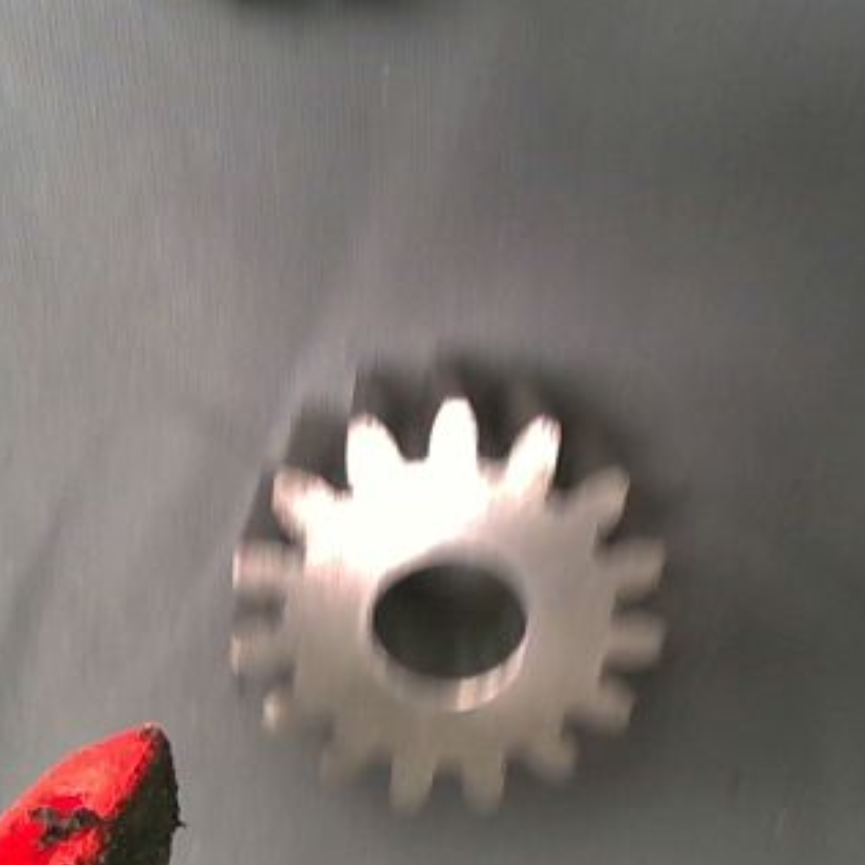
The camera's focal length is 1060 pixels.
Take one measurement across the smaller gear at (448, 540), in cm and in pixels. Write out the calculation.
Real span ≈ 3.8 cm
Edge pixels: (448, 401), (448, 770)
Apparent span = 770 − 401 = 369 px
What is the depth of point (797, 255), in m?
0.12
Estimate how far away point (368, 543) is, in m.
0.10
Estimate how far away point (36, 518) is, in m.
0.12
